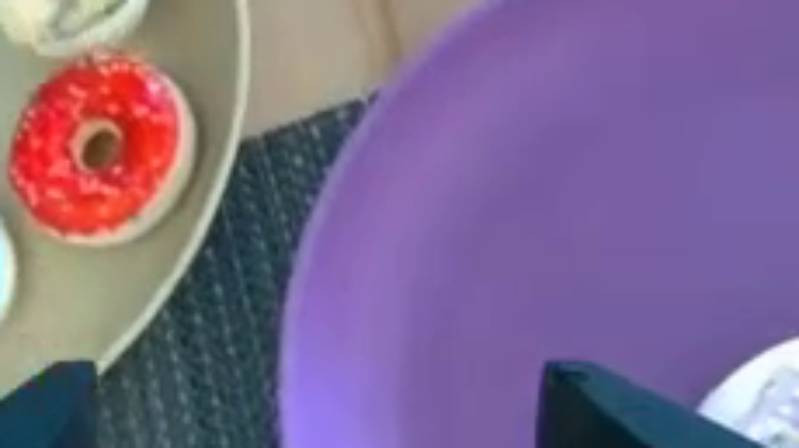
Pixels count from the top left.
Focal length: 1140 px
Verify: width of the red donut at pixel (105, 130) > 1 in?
yes
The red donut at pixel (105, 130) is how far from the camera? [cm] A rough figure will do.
Roughly 29 cm from the viewpoint.
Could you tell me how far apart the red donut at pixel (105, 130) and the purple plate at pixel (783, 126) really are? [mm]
About 160 mm apart.
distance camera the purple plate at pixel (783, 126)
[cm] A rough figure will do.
Its depth is about 25 cm.
